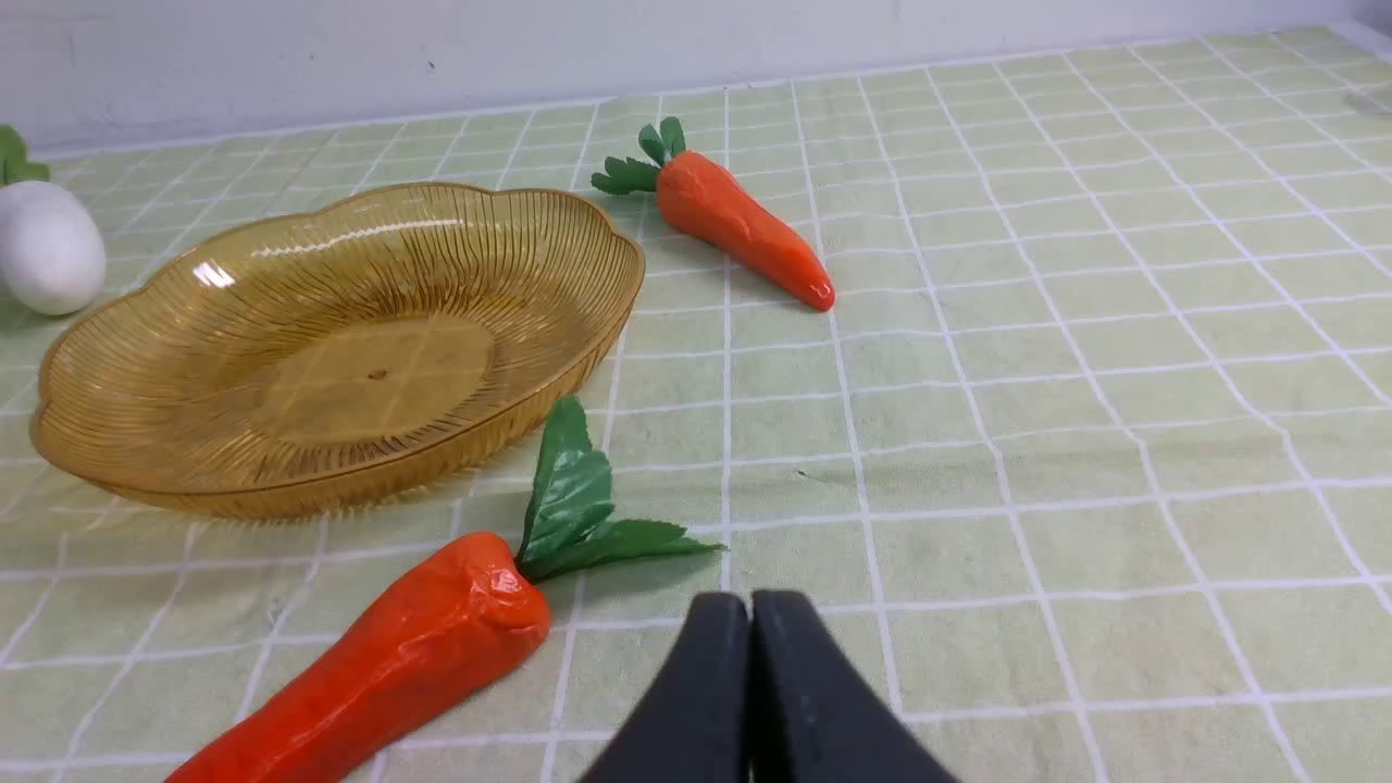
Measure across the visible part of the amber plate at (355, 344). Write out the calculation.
Real span ≈ 24.0 cm
Opposite edges: (32, 439), (642, 270)
Apparent span = √((642 − 32)² + (439 − 270)²) = 633 px
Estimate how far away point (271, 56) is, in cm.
73.1
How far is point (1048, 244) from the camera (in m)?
0.48
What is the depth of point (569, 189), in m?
0.60
